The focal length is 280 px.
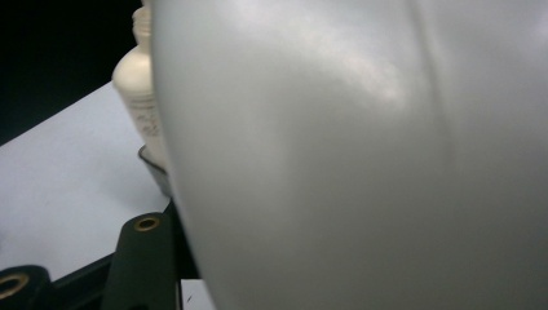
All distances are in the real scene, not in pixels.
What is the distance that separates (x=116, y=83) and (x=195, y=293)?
0.212m

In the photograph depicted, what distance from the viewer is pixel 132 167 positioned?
1.275ft

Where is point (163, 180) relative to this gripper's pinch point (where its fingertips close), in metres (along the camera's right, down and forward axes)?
(-0.132, 0.022, 0.202)

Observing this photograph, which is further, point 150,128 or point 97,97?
point 97,97

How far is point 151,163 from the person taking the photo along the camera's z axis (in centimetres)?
29.7

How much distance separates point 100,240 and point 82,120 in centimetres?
23.0

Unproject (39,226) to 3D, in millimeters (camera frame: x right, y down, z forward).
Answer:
(-279, 86, 332)

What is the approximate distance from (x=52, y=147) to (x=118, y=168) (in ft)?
0.392

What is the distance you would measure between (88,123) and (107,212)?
184mm

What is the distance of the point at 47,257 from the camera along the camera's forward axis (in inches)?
12.16

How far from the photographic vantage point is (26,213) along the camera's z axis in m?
0.344

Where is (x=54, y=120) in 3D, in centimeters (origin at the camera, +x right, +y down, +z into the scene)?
(-35.4, -5.5, 45.2)

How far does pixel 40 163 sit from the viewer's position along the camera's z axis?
1.294 ft

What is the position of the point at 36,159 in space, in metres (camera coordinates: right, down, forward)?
(-0.339, 0.007, 0.399)

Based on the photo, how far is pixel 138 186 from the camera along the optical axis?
0.368m

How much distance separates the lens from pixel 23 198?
35.9 centimetres

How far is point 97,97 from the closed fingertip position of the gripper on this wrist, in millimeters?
505

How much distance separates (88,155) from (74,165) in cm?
2.2

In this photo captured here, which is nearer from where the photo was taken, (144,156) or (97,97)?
(144,156)

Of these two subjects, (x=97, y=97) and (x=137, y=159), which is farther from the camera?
(x=97, y=97)

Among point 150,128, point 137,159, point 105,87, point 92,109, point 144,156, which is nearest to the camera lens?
point 150,128

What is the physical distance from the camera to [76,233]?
327mm

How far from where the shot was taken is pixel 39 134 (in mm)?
432

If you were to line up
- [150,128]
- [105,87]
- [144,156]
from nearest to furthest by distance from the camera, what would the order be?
[150,128] < [144,156] < [105,87]

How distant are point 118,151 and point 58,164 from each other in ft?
0.263
